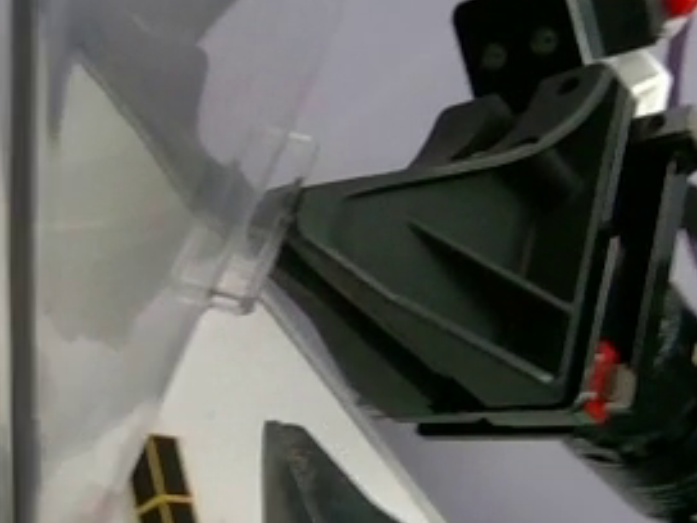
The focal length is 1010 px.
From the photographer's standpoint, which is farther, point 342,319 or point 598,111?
point 598,111

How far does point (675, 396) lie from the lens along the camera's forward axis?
298mm

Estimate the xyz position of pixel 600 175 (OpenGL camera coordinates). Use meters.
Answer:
(0.062, 0.021, -0.267)

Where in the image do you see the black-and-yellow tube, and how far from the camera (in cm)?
[167,511], 49.4 cm

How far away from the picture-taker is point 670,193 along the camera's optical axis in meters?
0.279

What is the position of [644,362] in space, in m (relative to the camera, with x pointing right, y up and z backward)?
(0.074, -0.026, -0.268)

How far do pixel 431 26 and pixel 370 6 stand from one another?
0.142 ft

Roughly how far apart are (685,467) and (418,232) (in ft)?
0.454

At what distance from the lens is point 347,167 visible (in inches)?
28.69

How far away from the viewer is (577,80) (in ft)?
0.946

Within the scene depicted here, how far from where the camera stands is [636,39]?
32.5cm

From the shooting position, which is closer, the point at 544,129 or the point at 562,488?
the point at 544,129

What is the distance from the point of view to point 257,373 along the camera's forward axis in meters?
0.655

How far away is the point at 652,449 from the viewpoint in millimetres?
310

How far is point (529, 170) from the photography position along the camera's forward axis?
0.261 metres

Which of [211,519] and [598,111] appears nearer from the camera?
[598,111]

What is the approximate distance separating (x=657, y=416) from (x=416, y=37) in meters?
0.438

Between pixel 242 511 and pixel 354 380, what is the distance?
337 millimetres
